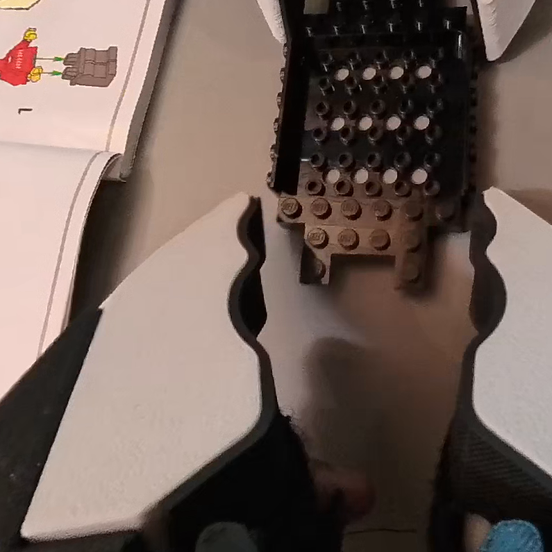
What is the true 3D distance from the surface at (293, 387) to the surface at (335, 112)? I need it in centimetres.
8cm.
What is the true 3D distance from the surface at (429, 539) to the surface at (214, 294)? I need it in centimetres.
8cm.
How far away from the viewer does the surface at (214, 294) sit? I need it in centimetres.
10cm.
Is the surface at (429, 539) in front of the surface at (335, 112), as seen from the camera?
Yep.
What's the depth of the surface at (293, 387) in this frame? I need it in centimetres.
15cm.
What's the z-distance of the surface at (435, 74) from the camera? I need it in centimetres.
14cm.
